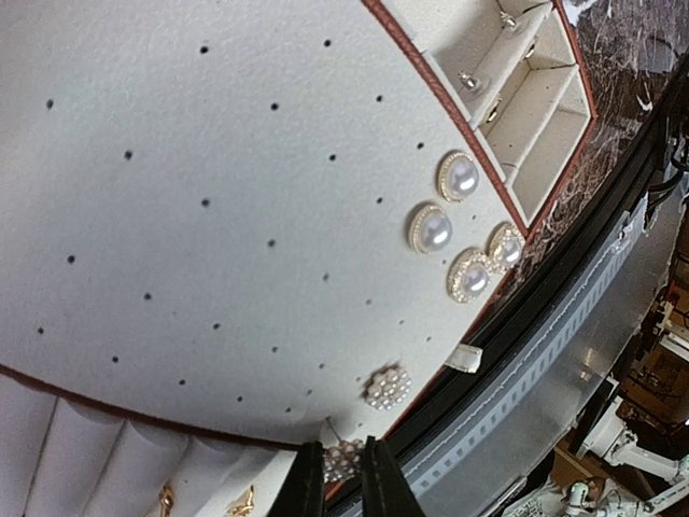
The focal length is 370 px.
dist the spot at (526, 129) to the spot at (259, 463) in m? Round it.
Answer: 0.12 m
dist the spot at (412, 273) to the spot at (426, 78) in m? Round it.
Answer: 0.04 m
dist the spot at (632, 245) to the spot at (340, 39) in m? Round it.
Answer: 0.36 m
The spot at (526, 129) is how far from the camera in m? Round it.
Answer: 0.10 m
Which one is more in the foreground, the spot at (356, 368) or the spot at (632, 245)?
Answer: the spot at (356, 368)
